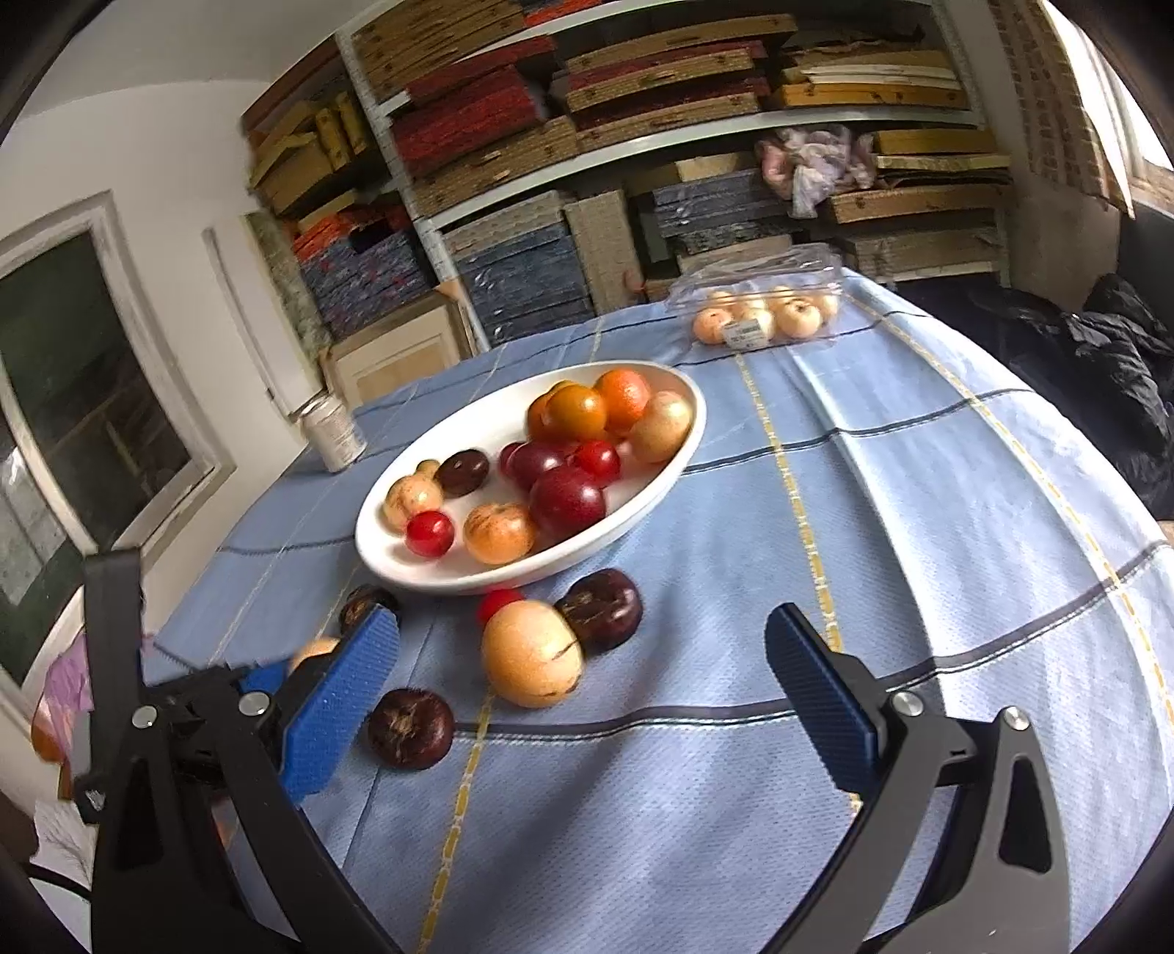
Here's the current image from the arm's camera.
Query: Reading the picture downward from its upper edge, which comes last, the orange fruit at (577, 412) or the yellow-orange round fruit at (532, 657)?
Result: The yellow-orange round fruit.
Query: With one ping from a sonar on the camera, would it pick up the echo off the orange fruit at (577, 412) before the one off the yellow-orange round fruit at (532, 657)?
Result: No.
